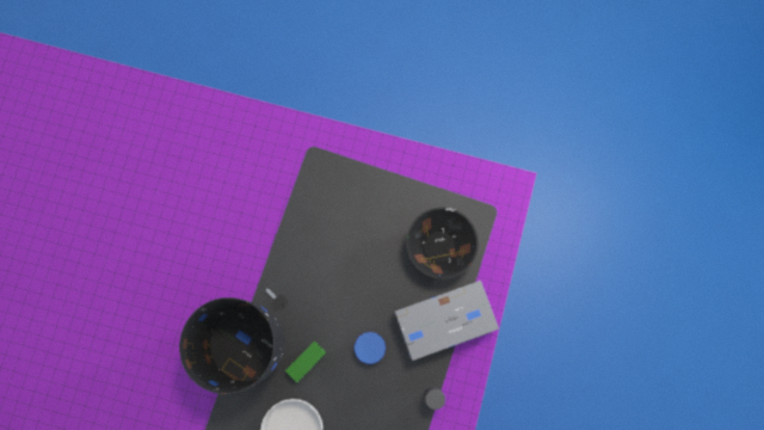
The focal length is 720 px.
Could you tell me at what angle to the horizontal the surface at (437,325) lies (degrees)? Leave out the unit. 0
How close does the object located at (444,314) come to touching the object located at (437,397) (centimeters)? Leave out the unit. 4.9
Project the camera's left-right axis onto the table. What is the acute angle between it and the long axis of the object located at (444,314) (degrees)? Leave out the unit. 20
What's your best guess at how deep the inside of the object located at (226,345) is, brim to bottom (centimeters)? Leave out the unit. 15.0
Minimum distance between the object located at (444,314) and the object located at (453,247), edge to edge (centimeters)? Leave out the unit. 1.8
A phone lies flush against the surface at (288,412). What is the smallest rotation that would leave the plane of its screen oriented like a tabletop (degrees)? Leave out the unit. 0
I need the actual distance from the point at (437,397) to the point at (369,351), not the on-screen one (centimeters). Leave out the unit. 12.2
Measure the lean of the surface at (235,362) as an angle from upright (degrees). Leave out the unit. 90
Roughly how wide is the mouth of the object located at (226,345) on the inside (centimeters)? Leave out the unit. 12.5
